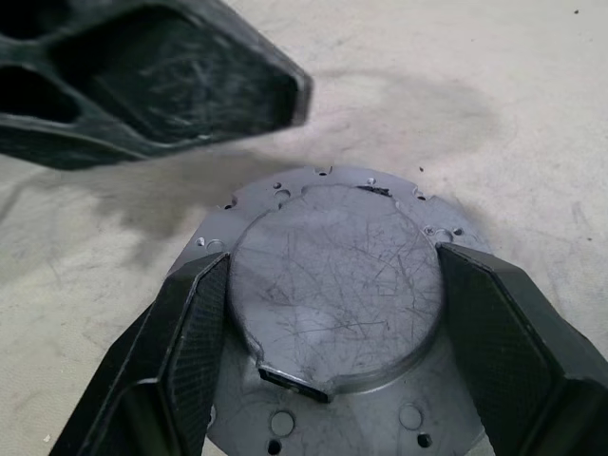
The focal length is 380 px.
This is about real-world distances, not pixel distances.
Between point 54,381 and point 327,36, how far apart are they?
255mm

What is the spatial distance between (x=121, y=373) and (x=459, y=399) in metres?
0.071

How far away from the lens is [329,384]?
0.269 ft

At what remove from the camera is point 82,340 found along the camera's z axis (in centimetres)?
15.7

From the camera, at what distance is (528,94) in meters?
0.207

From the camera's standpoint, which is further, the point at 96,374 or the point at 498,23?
the point at 498,23

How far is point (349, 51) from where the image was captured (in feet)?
0.816

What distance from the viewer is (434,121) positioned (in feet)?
0.672

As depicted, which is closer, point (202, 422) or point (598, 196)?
point (202, 422)

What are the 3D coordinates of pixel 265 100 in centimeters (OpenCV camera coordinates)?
(-0.6, -2.4, 7.0)

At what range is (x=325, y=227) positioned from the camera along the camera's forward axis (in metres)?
0.108

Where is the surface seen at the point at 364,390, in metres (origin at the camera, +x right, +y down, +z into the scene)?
(0.015, 0.037, 0.085)

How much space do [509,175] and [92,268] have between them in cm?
20.4

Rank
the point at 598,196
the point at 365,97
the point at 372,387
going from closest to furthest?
the point at 372,387
the point at 598,196
the point at 365,97

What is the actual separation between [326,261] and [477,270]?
3.7 centimetres

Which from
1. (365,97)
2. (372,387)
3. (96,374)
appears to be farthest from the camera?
(365,97)

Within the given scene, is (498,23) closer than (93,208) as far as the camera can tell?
No

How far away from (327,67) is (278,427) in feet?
0.716

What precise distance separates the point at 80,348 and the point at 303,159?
0.447 feet

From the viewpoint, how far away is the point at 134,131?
7.2 cm

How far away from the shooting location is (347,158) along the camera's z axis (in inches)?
7.81

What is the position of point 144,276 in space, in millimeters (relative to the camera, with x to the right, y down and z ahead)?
(-70, 23, 170)

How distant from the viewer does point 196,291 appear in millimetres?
77
